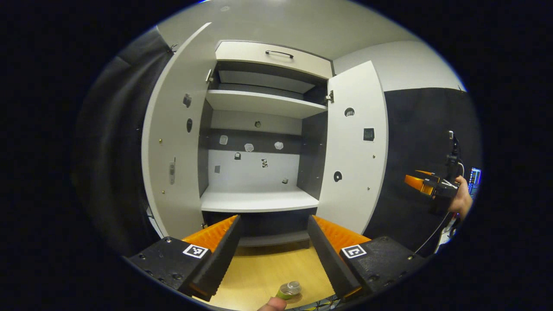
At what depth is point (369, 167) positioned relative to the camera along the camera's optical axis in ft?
0.99

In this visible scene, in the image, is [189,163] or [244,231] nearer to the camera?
[189,163]

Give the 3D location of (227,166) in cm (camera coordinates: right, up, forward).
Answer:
(-23.9, -5.0, 64.6)

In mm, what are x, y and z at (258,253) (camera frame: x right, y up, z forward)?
(-86, -543, 530)

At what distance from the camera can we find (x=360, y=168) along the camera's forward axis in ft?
1.10

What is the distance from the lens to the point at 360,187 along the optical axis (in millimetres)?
323

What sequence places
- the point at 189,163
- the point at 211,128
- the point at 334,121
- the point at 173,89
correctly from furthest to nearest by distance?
the point at 211,128
the point at 334,121
the point at 189,163
the point at 173,89

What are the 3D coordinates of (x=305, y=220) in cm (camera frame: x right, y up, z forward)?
(16.1, -38.4, 66.0)

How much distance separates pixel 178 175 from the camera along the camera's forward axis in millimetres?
238

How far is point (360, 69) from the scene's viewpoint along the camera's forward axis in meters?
0.30

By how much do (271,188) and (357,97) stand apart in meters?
0.59

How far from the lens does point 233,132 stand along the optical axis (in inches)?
25.27

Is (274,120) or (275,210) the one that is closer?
(275,210)

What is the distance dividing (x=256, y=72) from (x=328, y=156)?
489 mm

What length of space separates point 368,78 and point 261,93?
0.54 metres

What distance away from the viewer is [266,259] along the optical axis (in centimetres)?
49.1

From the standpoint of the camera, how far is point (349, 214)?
343 mm

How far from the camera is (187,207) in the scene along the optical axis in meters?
0.27

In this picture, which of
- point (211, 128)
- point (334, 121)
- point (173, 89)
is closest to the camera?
point (173, 89)

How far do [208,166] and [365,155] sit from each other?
64.6 cm

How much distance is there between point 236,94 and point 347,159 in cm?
43.7

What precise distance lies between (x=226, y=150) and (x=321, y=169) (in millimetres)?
447

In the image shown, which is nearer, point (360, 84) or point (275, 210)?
point (360, 84)
